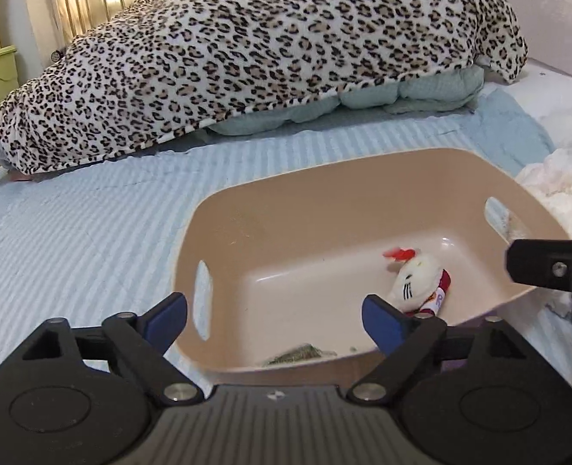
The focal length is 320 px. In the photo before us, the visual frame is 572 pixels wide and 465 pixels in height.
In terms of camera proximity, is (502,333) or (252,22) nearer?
(502,333)

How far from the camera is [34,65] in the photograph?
1.016 m

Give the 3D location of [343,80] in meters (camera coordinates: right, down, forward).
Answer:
(0.120, -0.312, 0.607)

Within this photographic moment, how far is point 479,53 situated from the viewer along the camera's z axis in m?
0.606

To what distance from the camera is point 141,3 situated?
42.88 inches

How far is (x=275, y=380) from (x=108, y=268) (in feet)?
1.106

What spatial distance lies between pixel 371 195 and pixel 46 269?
0.483 meters

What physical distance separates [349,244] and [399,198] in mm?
78

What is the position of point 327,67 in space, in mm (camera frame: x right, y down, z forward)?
(85, -332, 588)

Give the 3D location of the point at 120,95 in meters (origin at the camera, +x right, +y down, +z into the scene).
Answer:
(-0.365, -0.301, 0.599)

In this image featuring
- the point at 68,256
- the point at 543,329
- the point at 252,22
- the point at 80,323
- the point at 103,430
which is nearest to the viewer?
the point at 103,430

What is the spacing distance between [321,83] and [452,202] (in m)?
0.404

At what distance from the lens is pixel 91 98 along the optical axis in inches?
24.12

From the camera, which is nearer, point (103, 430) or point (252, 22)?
point (103, 430)

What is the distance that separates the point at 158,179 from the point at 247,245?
334 mm

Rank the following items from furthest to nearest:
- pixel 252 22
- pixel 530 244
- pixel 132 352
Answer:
pixel 252 22
pixel 530 244
pixel 132 352

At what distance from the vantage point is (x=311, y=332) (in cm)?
29.8

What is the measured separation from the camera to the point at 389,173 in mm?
325

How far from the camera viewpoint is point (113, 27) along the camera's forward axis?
63.1 centimetres

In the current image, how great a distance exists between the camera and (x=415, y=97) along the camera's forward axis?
67.5cm

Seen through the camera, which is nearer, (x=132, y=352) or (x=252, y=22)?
(x=132, y=352)

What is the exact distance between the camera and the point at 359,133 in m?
0.618

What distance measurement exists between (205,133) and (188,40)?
222 millimetres
